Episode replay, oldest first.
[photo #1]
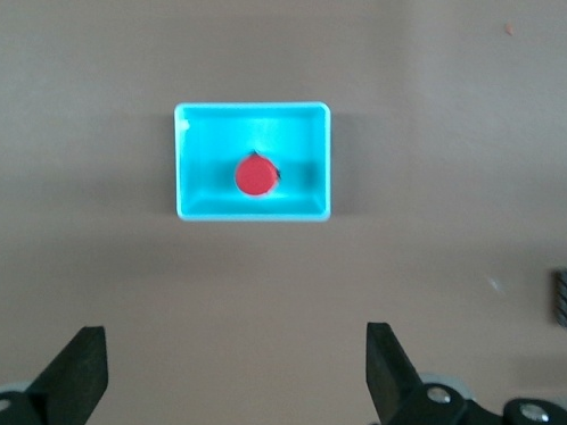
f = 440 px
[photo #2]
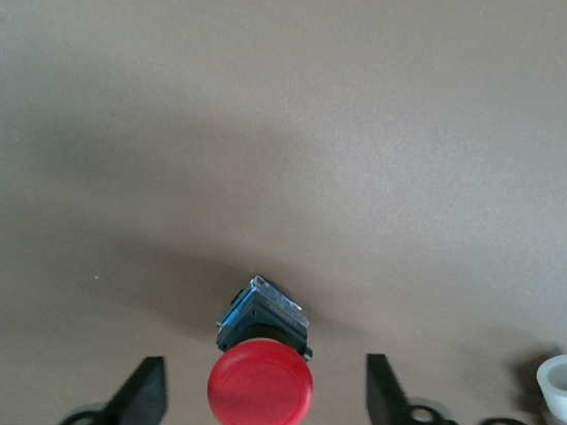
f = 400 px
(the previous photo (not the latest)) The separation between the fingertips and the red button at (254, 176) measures 24 cm.
